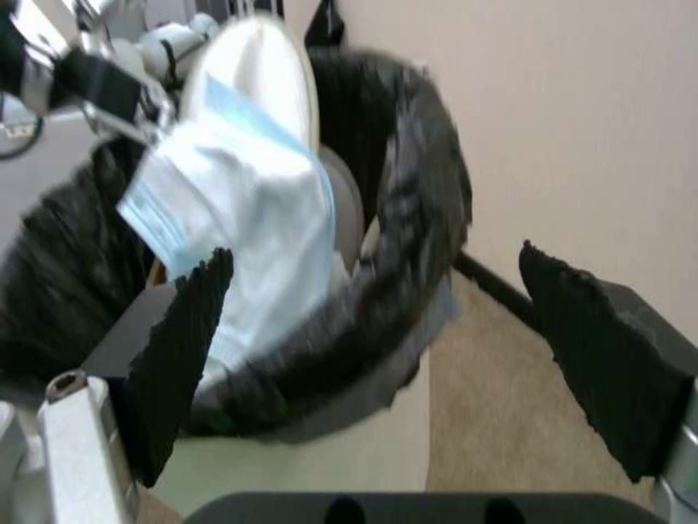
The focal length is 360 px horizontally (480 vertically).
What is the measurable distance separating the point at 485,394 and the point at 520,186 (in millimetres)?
344

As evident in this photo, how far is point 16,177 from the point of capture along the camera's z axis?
1.947 feet

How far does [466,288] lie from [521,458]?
0.408 m

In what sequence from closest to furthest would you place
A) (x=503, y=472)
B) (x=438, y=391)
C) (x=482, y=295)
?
1. (x=503, y=472)
2. (x=438, y=391)
3. (x=482, y=295)

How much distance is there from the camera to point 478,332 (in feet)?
2.731

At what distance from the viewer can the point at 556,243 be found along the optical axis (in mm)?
727

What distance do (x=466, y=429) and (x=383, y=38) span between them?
0.867 meters

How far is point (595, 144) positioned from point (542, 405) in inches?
14.52

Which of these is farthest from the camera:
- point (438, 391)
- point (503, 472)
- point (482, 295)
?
point (482, 295)

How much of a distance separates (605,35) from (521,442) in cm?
52.4

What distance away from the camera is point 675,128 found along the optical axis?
514 mm

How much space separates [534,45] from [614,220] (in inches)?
11.13

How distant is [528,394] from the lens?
69.4 cm

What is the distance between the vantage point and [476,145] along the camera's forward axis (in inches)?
33.64

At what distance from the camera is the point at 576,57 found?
1.997ft

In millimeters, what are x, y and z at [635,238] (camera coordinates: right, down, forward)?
(480, -31, 594)

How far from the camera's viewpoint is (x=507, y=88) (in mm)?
743

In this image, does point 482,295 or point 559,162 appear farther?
point 482,295

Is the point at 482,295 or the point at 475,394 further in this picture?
the point at 482,295

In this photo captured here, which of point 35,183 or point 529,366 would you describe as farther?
point 529,366

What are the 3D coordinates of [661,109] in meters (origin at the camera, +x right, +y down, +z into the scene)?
(0.460, -0.171, 0.524)

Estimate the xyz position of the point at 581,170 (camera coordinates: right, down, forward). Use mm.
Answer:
(423, -127, 649)

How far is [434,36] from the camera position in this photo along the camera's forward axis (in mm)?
894
